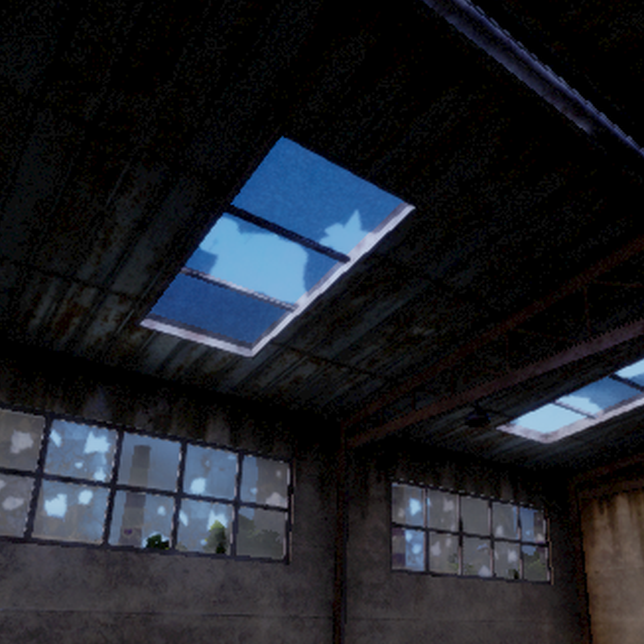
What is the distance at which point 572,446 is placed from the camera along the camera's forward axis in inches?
590

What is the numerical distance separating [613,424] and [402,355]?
20.6ft

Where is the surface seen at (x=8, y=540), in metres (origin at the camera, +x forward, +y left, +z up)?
(9.49, 4.55, -3.28)

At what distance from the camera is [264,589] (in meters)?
11.1

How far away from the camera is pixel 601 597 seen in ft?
49.7

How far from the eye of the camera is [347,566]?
1219 cm

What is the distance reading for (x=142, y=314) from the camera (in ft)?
32.7

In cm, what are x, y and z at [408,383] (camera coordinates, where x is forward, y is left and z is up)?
(1185, -170, -121)

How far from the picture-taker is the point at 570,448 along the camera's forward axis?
15.1 meters

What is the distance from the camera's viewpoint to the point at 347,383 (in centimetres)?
1198

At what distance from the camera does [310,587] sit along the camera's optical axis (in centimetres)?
1158

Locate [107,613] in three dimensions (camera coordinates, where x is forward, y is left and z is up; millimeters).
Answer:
(9659, 3302, -4573)

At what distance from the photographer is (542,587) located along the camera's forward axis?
14943 mm

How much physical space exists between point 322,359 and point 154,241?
12.2 feet

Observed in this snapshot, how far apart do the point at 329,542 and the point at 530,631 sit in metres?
6.28
